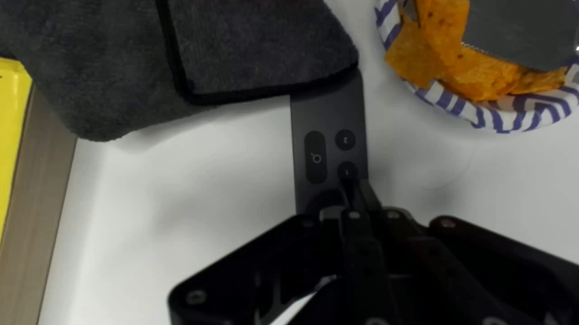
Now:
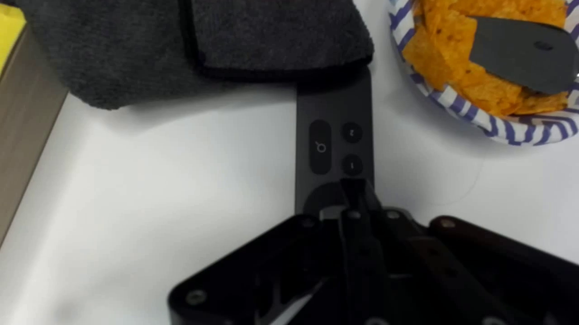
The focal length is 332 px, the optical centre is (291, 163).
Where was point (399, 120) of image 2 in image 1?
[391, 112]
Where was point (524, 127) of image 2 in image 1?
[513, 115]
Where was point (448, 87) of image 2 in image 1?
[434, 83]
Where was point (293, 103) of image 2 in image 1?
[287, 107]
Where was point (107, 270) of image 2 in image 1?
[138, 272]
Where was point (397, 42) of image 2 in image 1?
[383, 39]
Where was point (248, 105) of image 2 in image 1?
[242, 114]
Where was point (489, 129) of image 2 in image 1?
[476, 122]
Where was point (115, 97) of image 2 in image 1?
[117, 133]
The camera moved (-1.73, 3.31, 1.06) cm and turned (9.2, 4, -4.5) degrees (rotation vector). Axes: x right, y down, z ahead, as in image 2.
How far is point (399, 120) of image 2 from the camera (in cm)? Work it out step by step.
Same point in image 1: (391, 112)
Lens distortion: small
Without the rotation = (391, 112) rotated by (-9.2, -4, 4.5) degrees = (367, 173)
Parallax in y = 173 - 120 = 53 px
Pixels from centre = 173 - 163 = 10 px
Depth = (focal length · move down - pixels from centre · move ahead) / parallax = (332 · 3.31 - 10 · 1.06) / 53 = (1098.92 - 10.6) / 53 = 1088.32 / 53 = 20.5 cm
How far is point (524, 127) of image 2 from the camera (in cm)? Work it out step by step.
Same point in image 1: (513, 115)
Lens distortion: small
Without the rotation = (513, 115) rotated by (-9.2, -4, 4.5) degrees = (481, 185)
Parallax in y = 185 - 127 = 58 px
Pixels from centre = 185 - 163 = 22 px
Depth = (focal length · move down - pixels from centre · move ahead) / parallax = (332 · 3.31 - 22 · 1.06) / 58 = (1098.92 - 23.32) / 58 = 1075.6 / 58 = 18.5 cm
